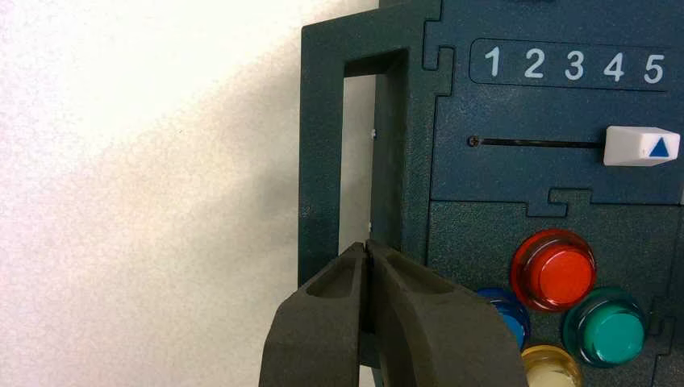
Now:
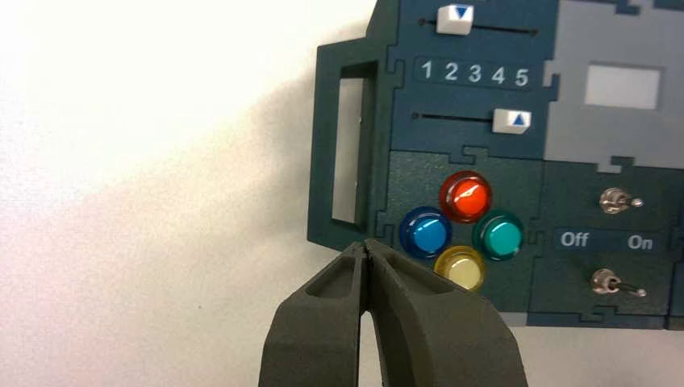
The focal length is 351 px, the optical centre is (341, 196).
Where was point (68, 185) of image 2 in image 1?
out of view
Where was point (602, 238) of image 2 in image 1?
out of view
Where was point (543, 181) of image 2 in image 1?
[679, 240]
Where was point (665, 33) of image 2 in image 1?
out of view
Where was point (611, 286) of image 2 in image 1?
out of view
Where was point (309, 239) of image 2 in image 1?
hidden
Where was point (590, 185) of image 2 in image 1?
out of view
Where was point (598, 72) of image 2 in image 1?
out of view
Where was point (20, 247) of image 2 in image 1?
out of view
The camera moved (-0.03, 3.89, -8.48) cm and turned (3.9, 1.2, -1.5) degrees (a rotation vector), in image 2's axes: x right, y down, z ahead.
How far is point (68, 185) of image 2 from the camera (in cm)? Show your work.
Same point in image 1: out of view, so can't triangulate
Depth ≈ 28.0 cm
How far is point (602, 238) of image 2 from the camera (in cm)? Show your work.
Same point in image 1: out of view, so can't triangulate
Depth ≈ 22.6 cm
